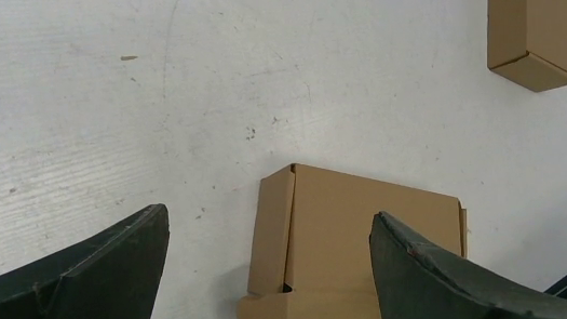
Looking at the gripper, is the box at (x=309, y=313) off to its left or its right?
right
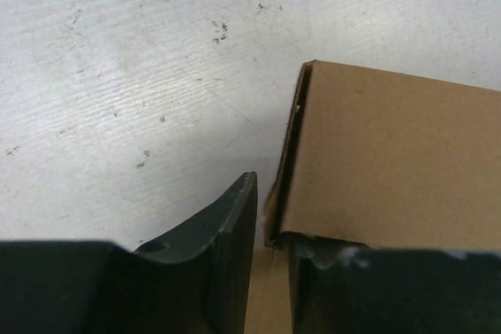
Looking at the gripper, is the box at (x=396, y=160) off to its left or its right?
right
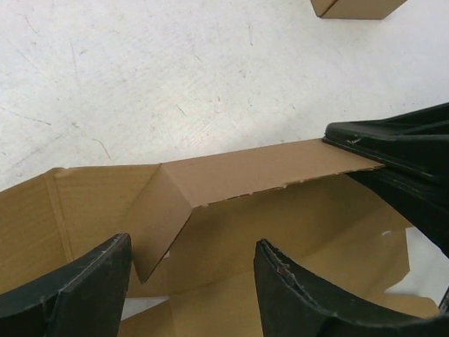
Looking at the gripper, is the box at (x=340, y=8) off to its left or its right?
right
